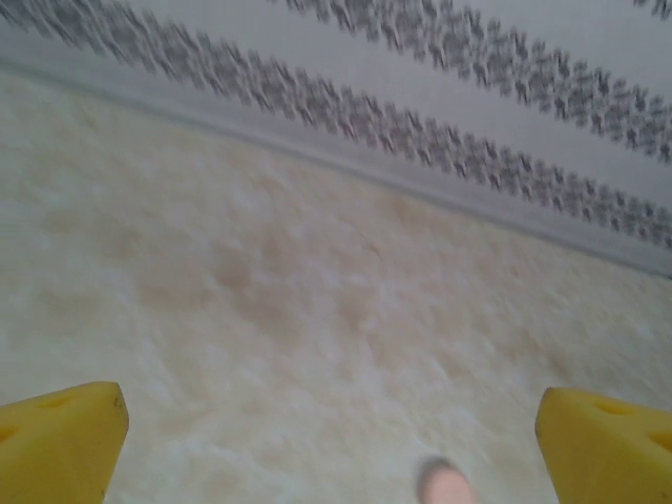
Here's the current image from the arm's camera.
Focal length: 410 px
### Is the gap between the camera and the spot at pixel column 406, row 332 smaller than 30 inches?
Yes.

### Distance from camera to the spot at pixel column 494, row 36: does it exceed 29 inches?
No.

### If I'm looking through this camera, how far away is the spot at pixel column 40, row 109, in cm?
46.6 centimetres.

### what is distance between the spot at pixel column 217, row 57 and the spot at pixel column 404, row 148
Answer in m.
0.271 metres.

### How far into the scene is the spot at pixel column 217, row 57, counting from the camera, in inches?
19.4 inches.

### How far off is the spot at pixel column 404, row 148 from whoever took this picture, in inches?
22.9 inches.

